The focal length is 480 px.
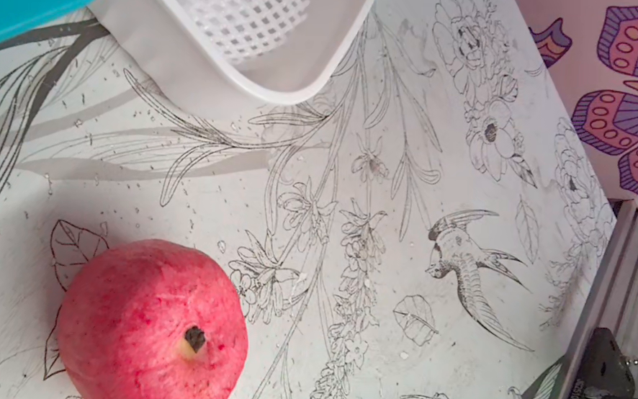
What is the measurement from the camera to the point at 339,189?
1.132 ft

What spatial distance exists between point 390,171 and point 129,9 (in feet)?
0.77

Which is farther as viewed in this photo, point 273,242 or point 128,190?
point 273,242

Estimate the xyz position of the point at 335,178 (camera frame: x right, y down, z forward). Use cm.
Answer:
(0.7, -1.3, 34.4)

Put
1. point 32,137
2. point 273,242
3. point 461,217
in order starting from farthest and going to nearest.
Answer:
point 461,217, point 273,242, point 32,137

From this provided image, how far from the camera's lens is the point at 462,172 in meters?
0.46

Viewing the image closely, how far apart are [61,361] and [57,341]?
0.02 metres

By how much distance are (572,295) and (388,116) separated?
0.29 meters

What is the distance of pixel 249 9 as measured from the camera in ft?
0.79

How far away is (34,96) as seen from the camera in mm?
204

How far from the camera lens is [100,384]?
0.16 m

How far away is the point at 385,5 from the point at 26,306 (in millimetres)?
357

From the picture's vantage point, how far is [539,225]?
0.54m

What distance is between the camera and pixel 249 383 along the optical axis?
0.27 metres

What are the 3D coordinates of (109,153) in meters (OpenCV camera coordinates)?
(-0.106, -0.022, 0.228)

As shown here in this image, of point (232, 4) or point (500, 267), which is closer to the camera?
point (232, 4)

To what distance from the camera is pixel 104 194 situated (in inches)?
8.75

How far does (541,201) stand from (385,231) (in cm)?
24.6

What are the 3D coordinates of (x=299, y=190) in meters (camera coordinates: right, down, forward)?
(-0.015, -0.006, 0.319)

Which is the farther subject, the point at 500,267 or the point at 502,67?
the point at 502,67

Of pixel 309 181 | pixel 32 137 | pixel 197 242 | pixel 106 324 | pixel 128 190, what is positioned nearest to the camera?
pixel 106 324

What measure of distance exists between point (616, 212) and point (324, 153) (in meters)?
0.51

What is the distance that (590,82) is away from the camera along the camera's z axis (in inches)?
26.40
